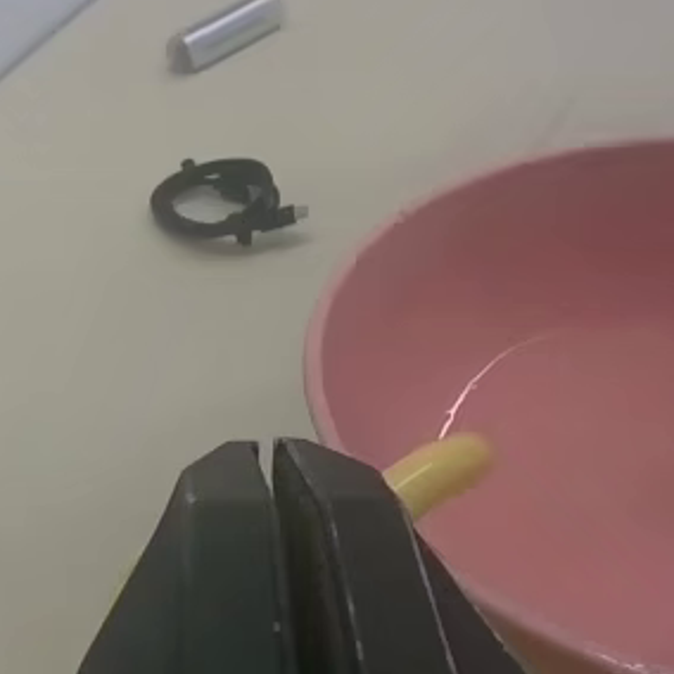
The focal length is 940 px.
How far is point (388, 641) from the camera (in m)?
0.063
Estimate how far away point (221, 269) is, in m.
0.471
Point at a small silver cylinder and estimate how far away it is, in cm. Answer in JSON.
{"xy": [212, 39], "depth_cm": 63.1}
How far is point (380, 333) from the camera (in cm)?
20.8
